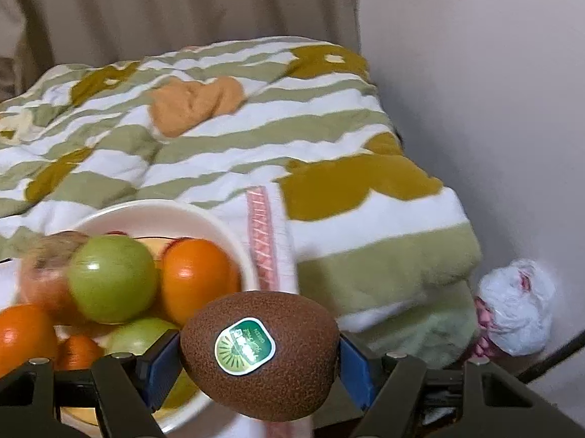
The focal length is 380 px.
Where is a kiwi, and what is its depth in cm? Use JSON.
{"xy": [258, 359], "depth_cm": 11.6}
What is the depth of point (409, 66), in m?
0.814
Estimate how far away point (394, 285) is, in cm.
41.2
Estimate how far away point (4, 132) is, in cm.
88.8
